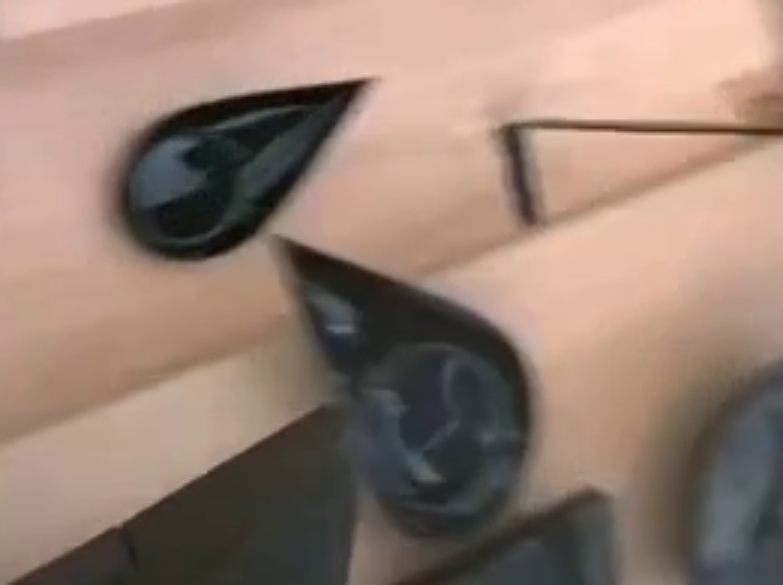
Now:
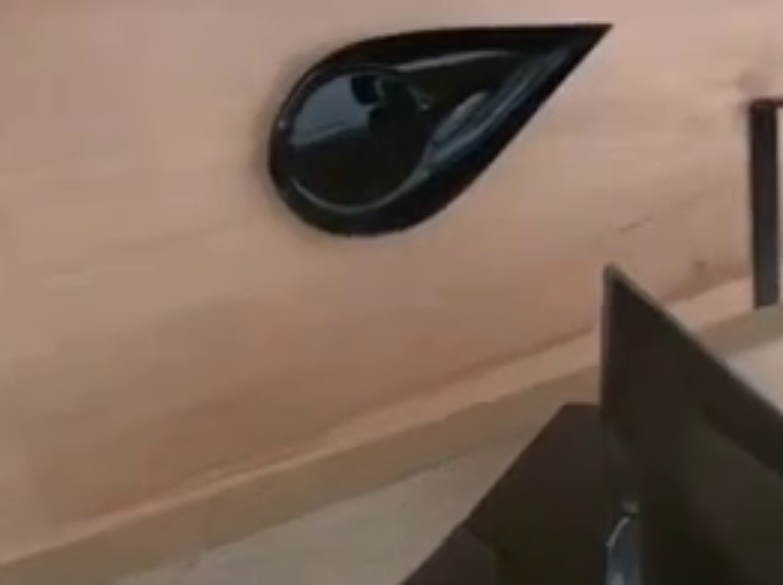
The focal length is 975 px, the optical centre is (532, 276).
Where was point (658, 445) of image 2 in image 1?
on the gripper
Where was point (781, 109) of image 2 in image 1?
[525, 129]
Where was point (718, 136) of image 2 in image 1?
[478, 155]
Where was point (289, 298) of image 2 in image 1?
[146, 316]
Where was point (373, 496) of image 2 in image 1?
[209, 371]
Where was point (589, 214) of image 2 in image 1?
[382, 227]
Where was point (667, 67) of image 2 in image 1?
[429, 107]
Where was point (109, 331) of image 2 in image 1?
[3, 355]
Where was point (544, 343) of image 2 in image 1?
hidden
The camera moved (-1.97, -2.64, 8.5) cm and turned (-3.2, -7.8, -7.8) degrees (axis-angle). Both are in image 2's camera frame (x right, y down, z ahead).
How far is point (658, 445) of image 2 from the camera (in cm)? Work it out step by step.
In image 1: it moves with the camera, so can't triangulate
Depth ≈ 9.4 cm
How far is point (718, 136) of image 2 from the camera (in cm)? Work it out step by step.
In image 1: (478, 155)
Lens distortion: small
Corrected for the turn = (478, 155) rotated by (3.2, 7.8, 7.8) degrees = (632, 102)
Shift in x = 632 - 718 = -86 px
Pixels from centre = 632 - 532 = 100 px
Depth = (focal length × move right - pixels from centre × move ahead) / shift = (975 × (-1.97) - 100 × 8.5) / (-86) = (-1920.75 - 850) / (-86) = -2770.75 / (-86) = 32.2 cm
